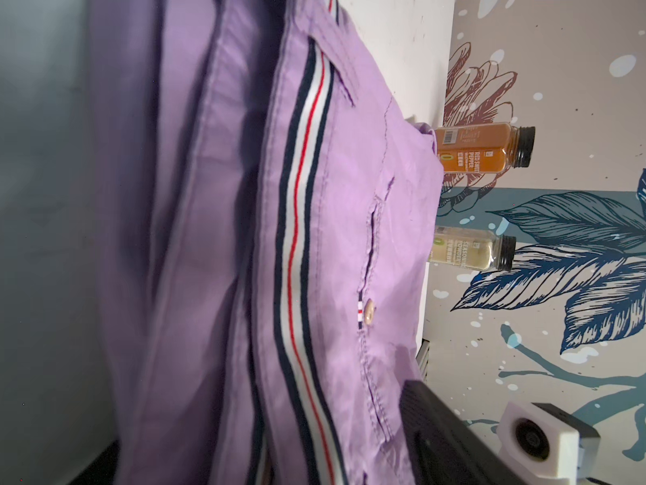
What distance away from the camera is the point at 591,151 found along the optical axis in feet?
1.397

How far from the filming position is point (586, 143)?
0.427 m

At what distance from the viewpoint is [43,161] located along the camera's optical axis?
0.175ft

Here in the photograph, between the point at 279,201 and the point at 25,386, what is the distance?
72mm

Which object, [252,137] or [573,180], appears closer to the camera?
[252,137]

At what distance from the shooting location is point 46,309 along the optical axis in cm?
5.8

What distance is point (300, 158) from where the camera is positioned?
0.080 metres

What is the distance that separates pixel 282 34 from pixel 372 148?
0.080 metres

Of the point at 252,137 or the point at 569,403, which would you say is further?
the point at 569,403

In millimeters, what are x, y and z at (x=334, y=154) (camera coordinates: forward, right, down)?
(106, 4, -32)

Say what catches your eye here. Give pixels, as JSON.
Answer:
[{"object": "lilac pants", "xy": [332, 251]}]

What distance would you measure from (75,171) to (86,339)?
0.132ft

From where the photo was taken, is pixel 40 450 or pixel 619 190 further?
pixel 619 190

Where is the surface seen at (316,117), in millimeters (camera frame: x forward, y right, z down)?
(85, -2, -37)

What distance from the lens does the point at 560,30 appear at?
41.5 cm

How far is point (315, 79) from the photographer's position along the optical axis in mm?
83

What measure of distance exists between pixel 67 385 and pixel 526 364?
2.141 ft

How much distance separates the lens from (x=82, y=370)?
6.6 cm
